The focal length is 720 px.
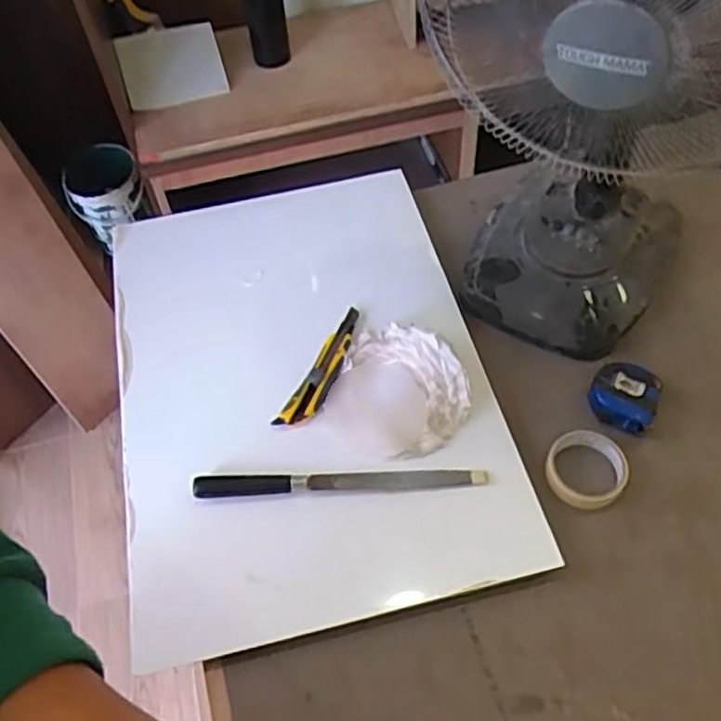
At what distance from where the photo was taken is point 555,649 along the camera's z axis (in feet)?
2.376

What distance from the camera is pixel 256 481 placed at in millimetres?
806

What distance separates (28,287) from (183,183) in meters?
0.491

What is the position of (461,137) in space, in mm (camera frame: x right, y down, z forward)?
(232, -515, 1648)

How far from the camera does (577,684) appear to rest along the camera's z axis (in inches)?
27.58

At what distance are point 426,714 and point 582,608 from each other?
19.4 centimetres

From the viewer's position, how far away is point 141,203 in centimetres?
178.4

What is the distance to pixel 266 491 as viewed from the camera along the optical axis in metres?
0.808

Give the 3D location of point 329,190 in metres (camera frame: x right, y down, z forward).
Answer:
(-0.048, -0.265, 1.110)

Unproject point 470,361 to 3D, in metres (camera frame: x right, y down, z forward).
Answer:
(0.132, 0.002, 0.860)

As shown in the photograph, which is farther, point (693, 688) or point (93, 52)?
point (93, 52)

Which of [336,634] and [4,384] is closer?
[336,634]

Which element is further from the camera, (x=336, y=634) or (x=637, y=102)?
(x=336, y=634)

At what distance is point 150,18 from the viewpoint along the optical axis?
5.987 feet

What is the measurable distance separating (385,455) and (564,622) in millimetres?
258

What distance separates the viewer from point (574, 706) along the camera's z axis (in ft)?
2.242

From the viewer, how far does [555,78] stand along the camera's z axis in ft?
2.141

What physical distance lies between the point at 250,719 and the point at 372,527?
0.222 metres

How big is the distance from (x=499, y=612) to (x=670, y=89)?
0.530 metres

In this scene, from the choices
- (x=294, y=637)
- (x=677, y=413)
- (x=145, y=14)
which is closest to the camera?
(x=294, y=637)

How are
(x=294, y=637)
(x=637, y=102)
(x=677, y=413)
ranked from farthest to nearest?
(x=677, y=413) > (x=294, y=637) > (x=637, y=102)

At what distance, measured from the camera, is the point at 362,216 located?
107.7 cm

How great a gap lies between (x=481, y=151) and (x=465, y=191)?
2.164ft
